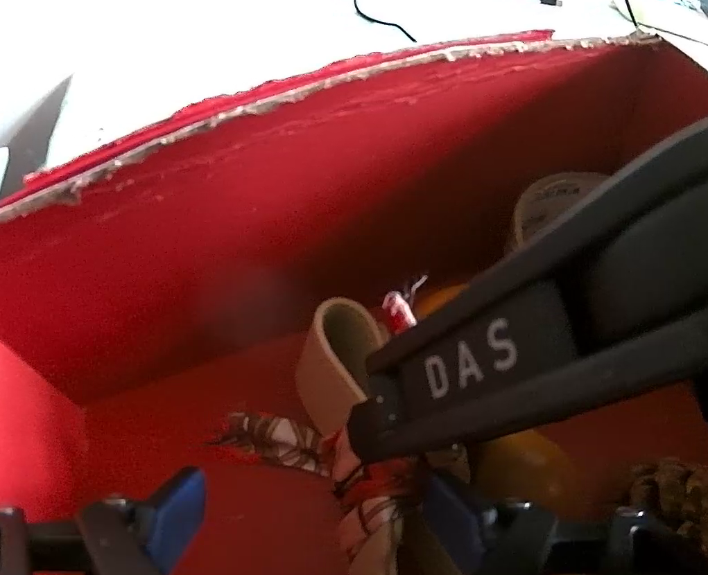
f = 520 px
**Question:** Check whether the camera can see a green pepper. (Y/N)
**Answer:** N

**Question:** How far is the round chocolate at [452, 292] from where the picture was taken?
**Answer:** not visible

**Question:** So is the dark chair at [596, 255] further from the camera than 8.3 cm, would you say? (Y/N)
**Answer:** dark chair not found

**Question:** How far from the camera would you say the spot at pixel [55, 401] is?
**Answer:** 19.8 cm

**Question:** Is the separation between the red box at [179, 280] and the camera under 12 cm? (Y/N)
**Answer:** N

